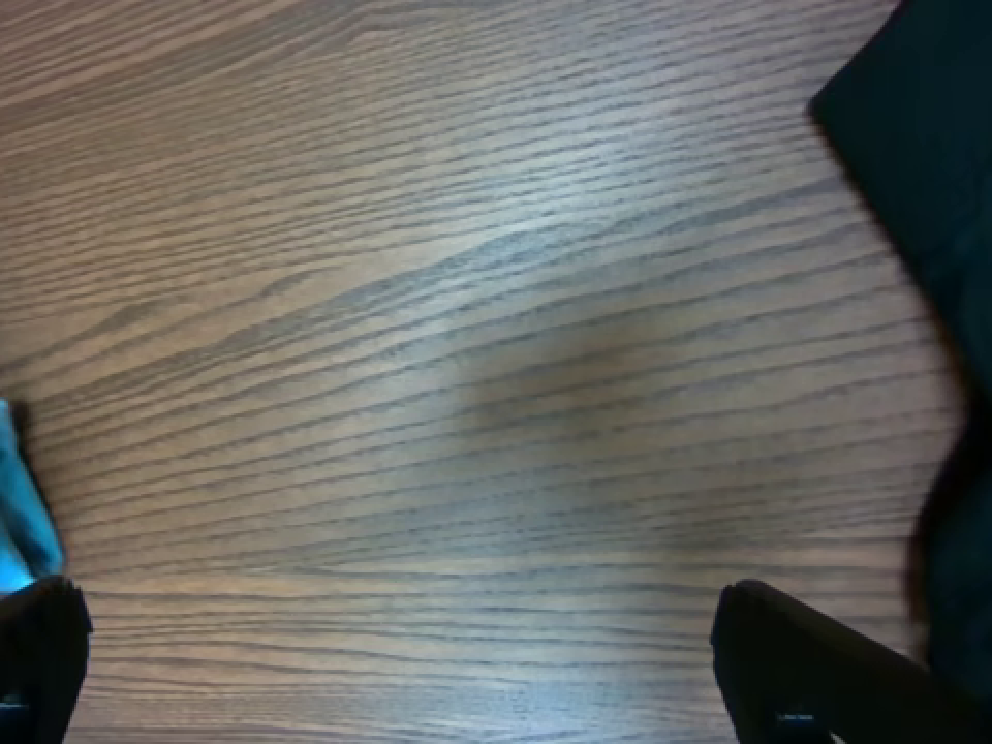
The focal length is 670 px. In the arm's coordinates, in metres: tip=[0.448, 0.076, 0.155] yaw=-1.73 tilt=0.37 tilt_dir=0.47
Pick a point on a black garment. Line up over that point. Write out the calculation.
Black garment: pixel (939, 112)
Where the gripper would land: (496, 408)
Offset right in the picture ≈ 0.129 m
Offset up in the picture ≈ 0.098 m
Picture right, in the arm's axes = (cos(yaw), sin(yaw)) = (cos(-1.73), sin(-1.73)) = (-0.159, -0.987)
Picture up, in the arm's axes = (-sin(yaw), cos(yaw)) = (0.987, -0.159)
Move = offset right × picture right + offset up × picture up = 0.129 × (-0.159, -0.987) + 0.098 × (0.987, -0.159) = (0.076, -0.143) m
Goal = tip + move = (0.448, 0.076) + (0.076, -0.143) = (0.524, -0.067) m
Distance to move = √(0.076² + (-0.143)²) = 0.162 m
Lined up before the move (within 0.02 m)? 0.162 ≥ 0.02, so no
